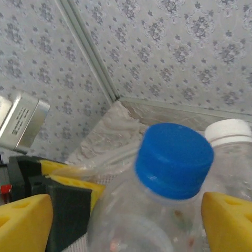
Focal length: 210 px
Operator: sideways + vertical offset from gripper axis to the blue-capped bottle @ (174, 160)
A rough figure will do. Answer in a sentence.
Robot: Getting the TCP in line with the blue-capped bottle @ (174, 160) takes 0.02 meters to the right and 0.03 meters up.
